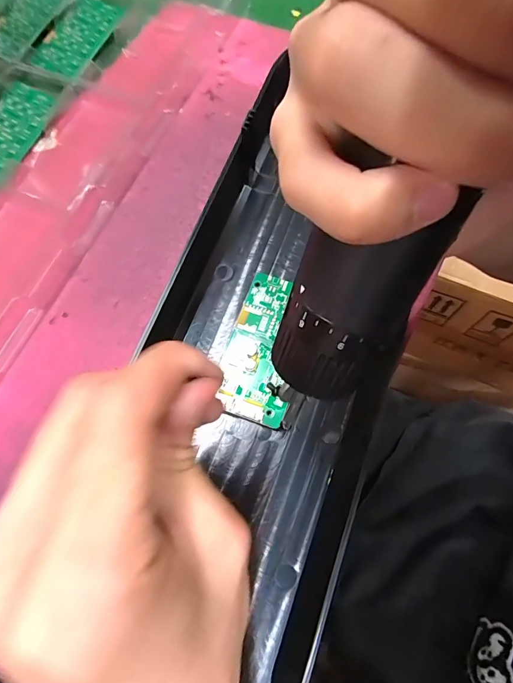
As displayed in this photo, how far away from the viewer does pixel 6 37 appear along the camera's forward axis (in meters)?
0.37

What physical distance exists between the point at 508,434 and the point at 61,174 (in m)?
0.47

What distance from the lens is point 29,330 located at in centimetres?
26.2

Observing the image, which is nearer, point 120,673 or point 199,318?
point 120,673

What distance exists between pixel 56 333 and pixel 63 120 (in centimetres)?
19.8

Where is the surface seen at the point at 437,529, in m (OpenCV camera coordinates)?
(0.164, 0.172, 0.348)

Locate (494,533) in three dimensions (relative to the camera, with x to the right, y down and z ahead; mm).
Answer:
(202, 164, 326)

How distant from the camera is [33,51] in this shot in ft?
1.15

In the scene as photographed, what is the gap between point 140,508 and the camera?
81 millimetres

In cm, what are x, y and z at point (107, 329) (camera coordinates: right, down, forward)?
(-10.4, -0.8, 26.2)

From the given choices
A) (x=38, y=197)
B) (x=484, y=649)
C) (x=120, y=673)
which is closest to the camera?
(x=120, y=673)

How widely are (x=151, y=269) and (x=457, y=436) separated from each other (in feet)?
1.12

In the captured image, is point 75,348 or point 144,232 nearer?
point 75,348

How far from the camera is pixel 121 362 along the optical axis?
0.25 metres

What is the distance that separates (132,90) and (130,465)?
36.8 cm

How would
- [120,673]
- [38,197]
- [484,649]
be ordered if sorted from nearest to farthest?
[120,673] → [484,649] → [38,197]

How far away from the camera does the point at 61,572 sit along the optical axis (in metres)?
0.07

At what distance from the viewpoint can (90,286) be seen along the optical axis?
274 mm

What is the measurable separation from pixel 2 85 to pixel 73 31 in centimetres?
8.4

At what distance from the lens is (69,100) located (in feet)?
1.09

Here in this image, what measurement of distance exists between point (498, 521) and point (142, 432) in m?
0.36

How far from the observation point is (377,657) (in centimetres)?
35.1

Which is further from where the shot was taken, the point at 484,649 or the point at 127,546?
the point at 484,649
